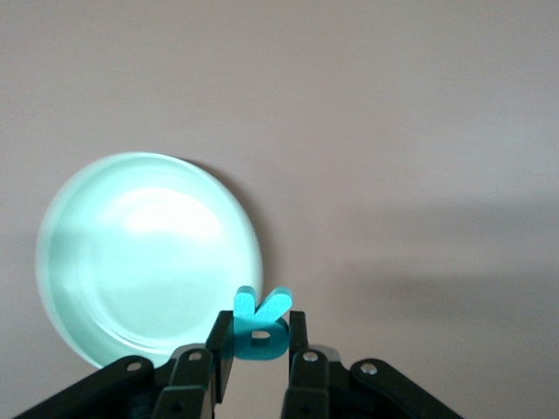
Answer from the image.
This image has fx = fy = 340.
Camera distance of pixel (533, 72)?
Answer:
Roughly 268 mm
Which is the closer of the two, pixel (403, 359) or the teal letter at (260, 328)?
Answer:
The teal letter at (260, 328)
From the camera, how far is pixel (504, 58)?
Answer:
Roughly 270 mm
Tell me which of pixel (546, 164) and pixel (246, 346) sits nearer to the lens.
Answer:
Pixel (246, 346)
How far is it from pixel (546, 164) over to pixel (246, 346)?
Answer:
Roughly 275 mm
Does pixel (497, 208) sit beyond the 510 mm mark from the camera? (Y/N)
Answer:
N
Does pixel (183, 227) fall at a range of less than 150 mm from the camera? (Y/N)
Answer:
N
